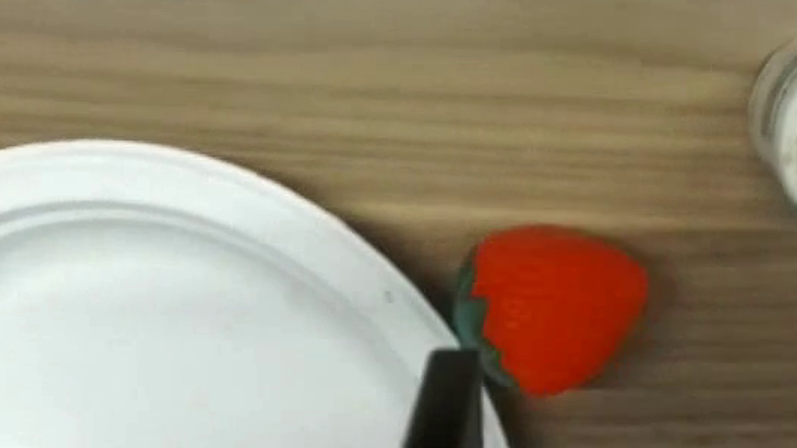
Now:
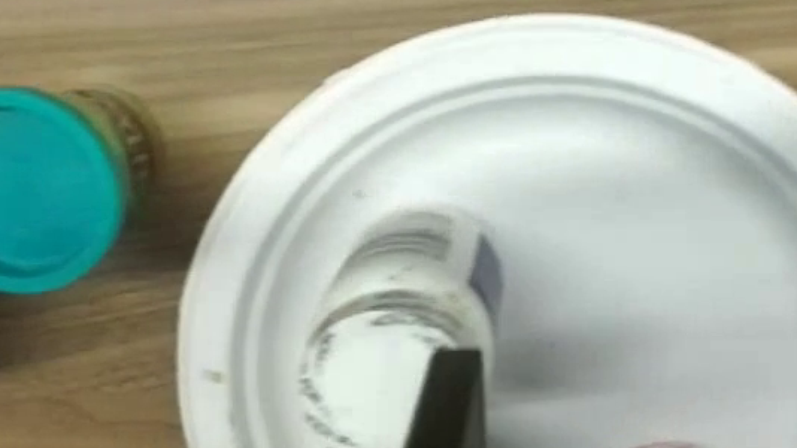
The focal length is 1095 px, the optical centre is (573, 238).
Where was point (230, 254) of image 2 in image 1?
out of view
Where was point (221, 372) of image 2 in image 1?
out of view
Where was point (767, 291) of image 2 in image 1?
[374, 445]
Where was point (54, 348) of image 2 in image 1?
out of view
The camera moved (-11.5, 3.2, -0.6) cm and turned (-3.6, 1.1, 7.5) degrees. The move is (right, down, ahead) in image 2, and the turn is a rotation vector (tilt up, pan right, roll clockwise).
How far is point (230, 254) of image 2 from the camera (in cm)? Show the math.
Match in image 1: out of view, so can't triangulate
Depth ≈ 30.6 cm
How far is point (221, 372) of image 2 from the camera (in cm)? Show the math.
Match in image 1: out of view, so can't triangulate
Depth ≈ 31.6 cm
